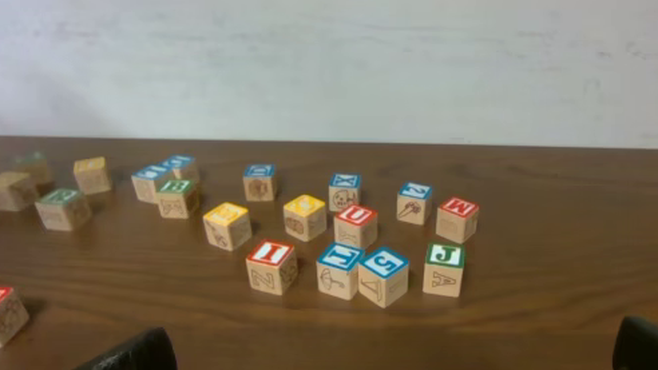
If I widen the canvas only on the side opposite where the yellow-topped cube seen at column 304, row 213 lies relative to the gripper, do I extend the right or left edge? Right.
Sweeping across the image from its right edge, which of the yellow-topped cube seen at column 304, row 213 or the green block seen at column 447, row 255 would the gripper draw level with first? The green block.
Which direction in the camera image, left or right, would you advise sending the gripper so it ends up nearer the green block seen at column 447, row 255? Right.
